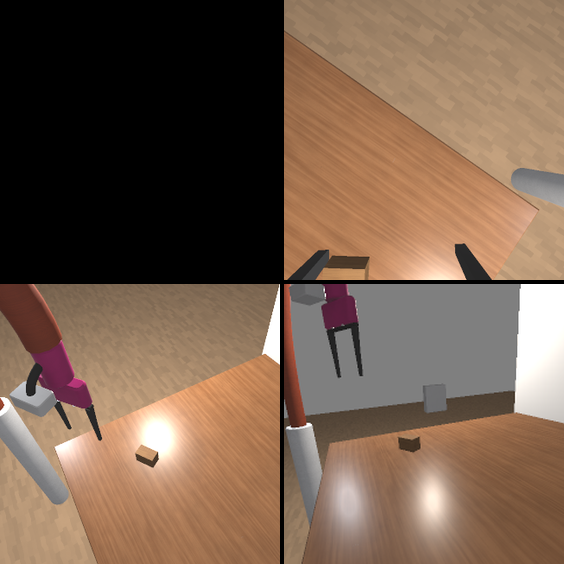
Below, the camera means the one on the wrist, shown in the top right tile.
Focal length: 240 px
From the viewpoint of this photo, the block at (346,268) is 11.5 inches away.
From the viewpoint of this photo, point (299,80) is 13.0 inches away.
From the viewpoint of this photo, point (334,34) is 37.3 inches away.
